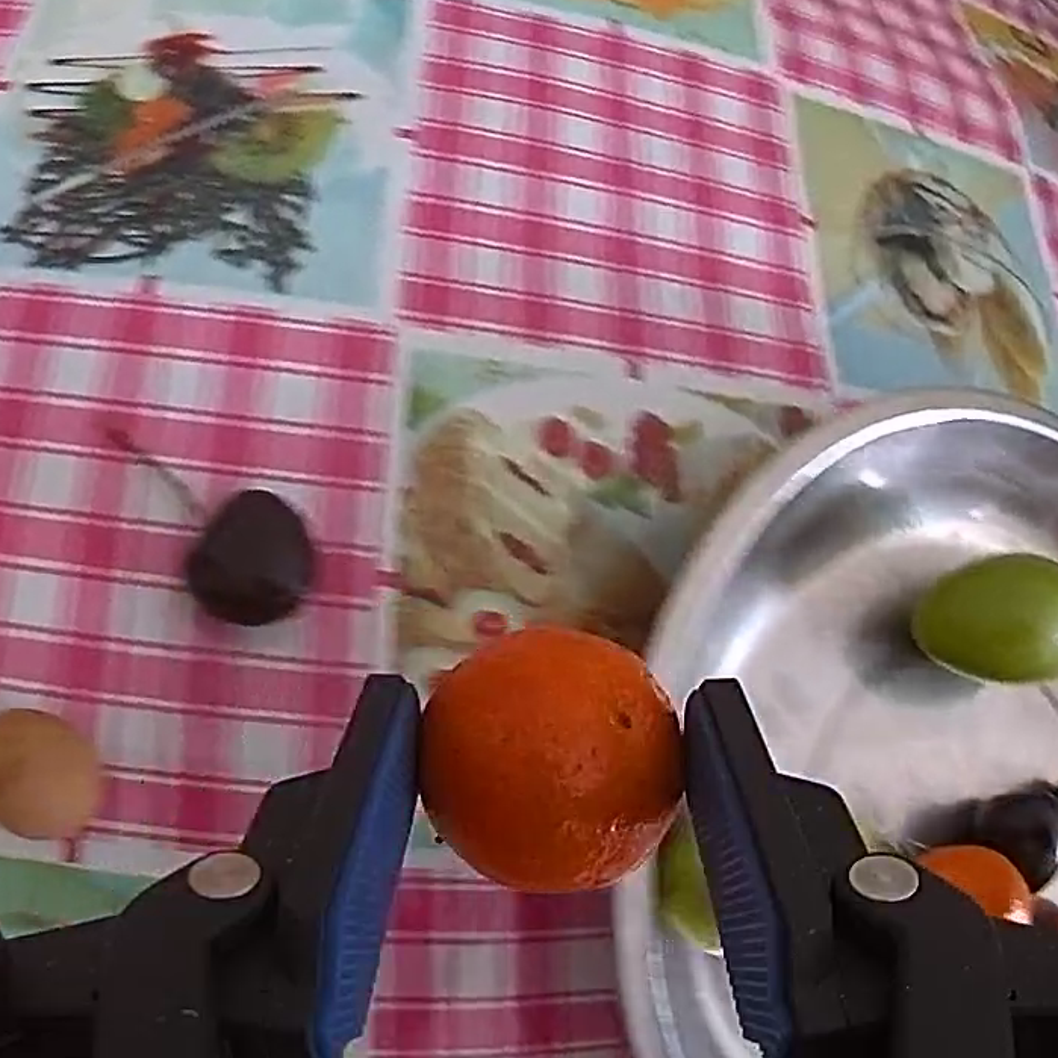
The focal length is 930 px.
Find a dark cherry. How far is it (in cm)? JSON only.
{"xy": [250, 557], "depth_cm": 17.5}
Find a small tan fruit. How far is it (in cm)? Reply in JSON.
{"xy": [35, 772], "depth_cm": 14.3}
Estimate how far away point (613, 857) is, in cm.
11.2
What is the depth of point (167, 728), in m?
0.174
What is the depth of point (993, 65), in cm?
36.5
